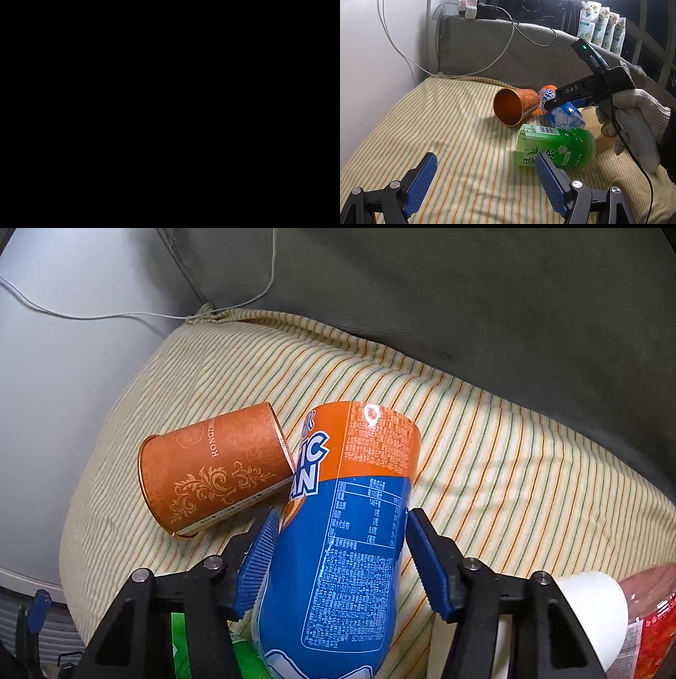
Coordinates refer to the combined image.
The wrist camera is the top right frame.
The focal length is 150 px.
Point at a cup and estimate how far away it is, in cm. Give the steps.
Position in the image: (514, 106)
Edge pixels: (493, 106), (537, 109)
Size in pixels = √((537 − 493)² + (109 − 106)²) = 44 px
Actual size ≈ 9.2 cm
Distance = focal length × actual size / size in pixels = 150 × 9.2 / 44 = 31.4 cm
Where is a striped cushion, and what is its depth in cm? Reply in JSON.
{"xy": [396, 137], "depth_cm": 22.5}
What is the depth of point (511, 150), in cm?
23.2
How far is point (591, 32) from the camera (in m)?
0.449
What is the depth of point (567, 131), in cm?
19.3
